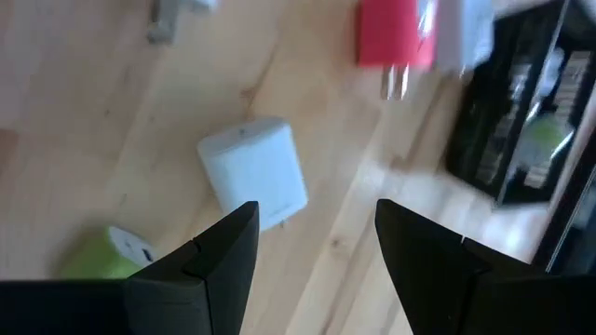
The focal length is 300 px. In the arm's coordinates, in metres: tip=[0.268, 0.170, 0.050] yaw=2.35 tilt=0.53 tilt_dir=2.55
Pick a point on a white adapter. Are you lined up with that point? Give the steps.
White adapter: pixel (249, 156)
Where the gripper would land: (281, 189)
Error right in the image ≈ -0.015 m
Error up in the image ≈ 0.018 m
Image right, in the arm's axes = (cos(yaw), sin(yaw)) = (cos(2.35), sin(2.35)) = (-0.703, 0.711)
Image up, in the arm's axes = (-sin(yaw), cos(yaw)) = (-0.711, -0.703)
Move = error right × image right + error up × image up = -0.015 × (-0.703, 0.711) + 0.018 × (-0.711, -0.703) = (-0.002, -0.023) m
Target = tip + move = (0.268, 0.170) + (-0.002, -0.023) = (0.266, 0.147) m
Distance to move = √((-0.002)² + (-0.023)²) = 0.023 m
Lined up (within 0.02 m)? 0.023 ≥ 0.02, so no
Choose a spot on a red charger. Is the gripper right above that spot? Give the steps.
Red charger: pixel (398, 29)
Where the gripper would land: (281, 189)
Error right in the image ≈ 0.067 m
Error up in the image ≈ 0.075 m
Image right, in the arm's axes = (cos(yaw), sin(yaw)) = (cos(2.35), sin(2.35)) = (-0.703, 0.711)
Image up, in the arm's axes = (-sin(yaw), cos(yaw)) = (-0.711, -0.703)
Move = error right × image right + error up × image up = 0.067 × (-0.703, 0.711) + 0.075 × (-0.711, -0.703) = (-0.100, -0.005) m
Target = tip + move = (0.268, 0.170) + (-0.100, -0.005) = (0.168, 0.165) m
Distance to move = √((-0.100)² + (-0.005)²) = 0.100 m
Lined up (within 0.02 m)? 0.100 ≥ 0.02, so no
